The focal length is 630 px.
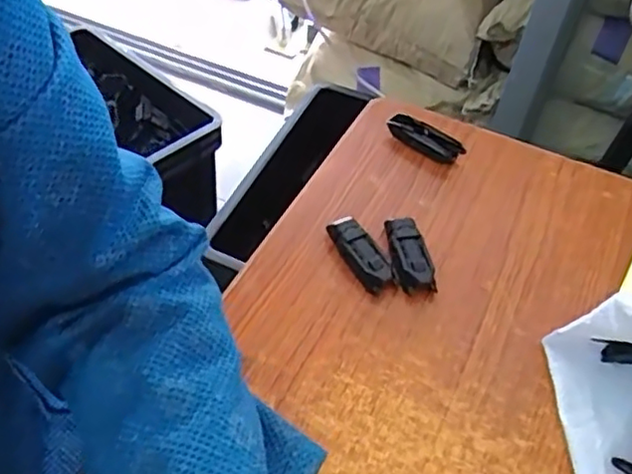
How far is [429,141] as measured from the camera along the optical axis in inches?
20.25

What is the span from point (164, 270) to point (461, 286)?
0.210 m

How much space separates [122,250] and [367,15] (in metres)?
1.086

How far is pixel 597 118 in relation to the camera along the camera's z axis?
4.178 ft

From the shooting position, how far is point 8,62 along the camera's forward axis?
0.240 metres

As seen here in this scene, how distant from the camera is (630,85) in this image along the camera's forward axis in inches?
43.18

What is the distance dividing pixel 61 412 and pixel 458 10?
3.611 feet

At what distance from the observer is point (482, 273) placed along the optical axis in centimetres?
44.1

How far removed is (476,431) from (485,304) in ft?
0.303

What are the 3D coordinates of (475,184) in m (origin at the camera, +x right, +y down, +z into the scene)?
(0.127, -0.042, 0.512)

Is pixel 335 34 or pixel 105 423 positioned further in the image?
pixel 335 34

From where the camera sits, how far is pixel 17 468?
36.6 centimetres

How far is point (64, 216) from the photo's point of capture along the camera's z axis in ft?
0.904

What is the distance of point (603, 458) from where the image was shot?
1.146 feet

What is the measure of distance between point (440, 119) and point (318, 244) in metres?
0.171

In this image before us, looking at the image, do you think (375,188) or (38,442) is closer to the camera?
(38,442)

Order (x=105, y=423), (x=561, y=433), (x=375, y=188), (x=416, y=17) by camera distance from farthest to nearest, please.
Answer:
1. (x=416, y=17)
2. (x=375, y=188)
3. (x=561, y=433)
4. (x=105, y=423)

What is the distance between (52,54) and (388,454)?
0.265 m

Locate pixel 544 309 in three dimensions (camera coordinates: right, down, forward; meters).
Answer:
(0.153, 0.048, 0.429)

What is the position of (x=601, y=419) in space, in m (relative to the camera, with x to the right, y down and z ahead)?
(0.162, 0.104, 0.367)

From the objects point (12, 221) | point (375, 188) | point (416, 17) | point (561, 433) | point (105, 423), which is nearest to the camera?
point (12, 221)

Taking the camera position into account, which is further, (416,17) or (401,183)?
(416,17)

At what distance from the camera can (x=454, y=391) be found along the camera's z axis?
1.242 ft
